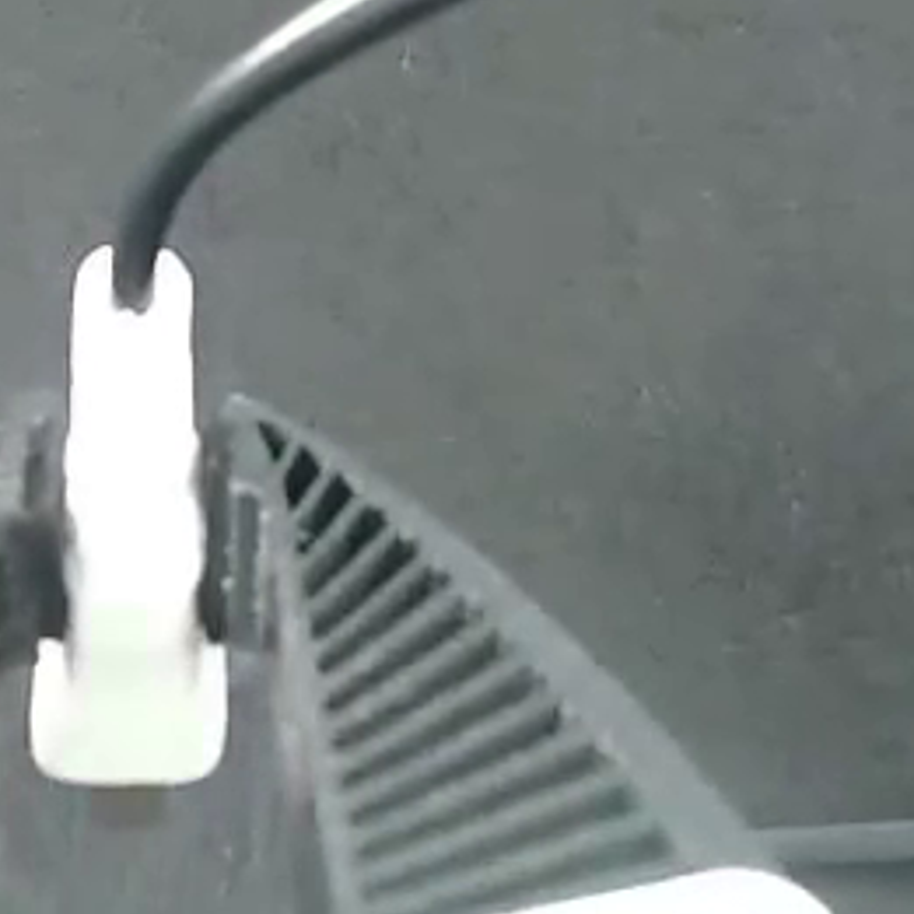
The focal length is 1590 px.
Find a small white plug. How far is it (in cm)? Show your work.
Location: (127, 590)
Edges: (127, 309), (127, 786)
Size in pixels = 786 - 309 = 477 px
Real size: about 4.1 cm
Distance = focal length * real size / size in pixels = 1590 * 4.1 / 477 = 13.7 cm
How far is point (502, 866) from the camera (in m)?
0.09
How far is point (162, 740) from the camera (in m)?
0.13
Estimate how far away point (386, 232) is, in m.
0.27
